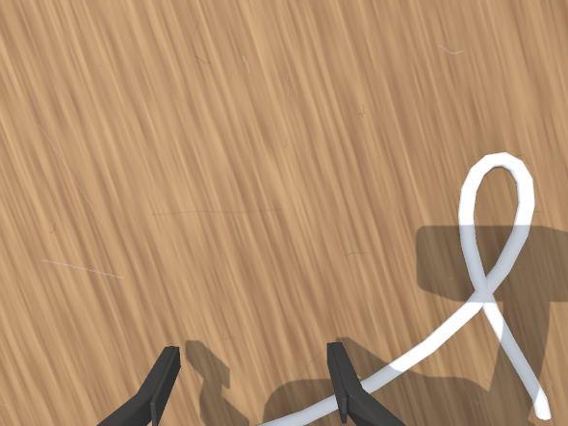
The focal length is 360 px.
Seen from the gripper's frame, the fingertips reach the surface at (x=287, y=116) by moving 15 millimeters right, 105 millimeters up and 19 millimeters forward.
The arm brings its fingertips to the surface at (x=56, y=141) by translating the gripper 92 millimeters left, 94 millimeters up and 22 millimeters forward.
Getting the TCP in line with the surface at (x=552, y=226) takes 136 millimeters right and 55 millimeters up.
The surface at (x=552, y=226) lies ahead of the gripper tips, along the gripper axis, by 12 millimeters.
